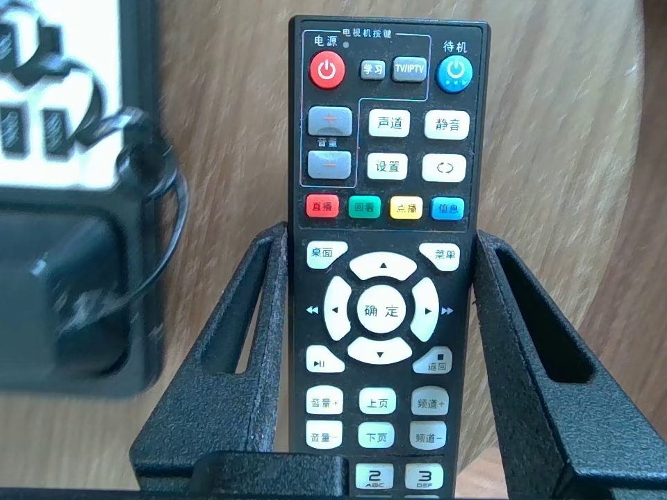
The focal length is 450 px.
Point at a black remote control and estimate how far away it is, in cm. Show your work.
Pixel: (388, 73)
Edge pixels: (289, 254), (472, 260)
Apparent span = sqrt((472 - 289)**2 + (260 - 254)**2) = 183 px
Physical span ~ 4.7 cm
Depth = focal length * physical span / apparent span = 450 * 4.7 / 183 = 11.6 cm
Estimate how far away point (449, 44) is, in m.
0.108
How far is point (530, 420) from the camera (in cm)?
7.7
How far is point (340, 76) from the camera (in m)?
0.109
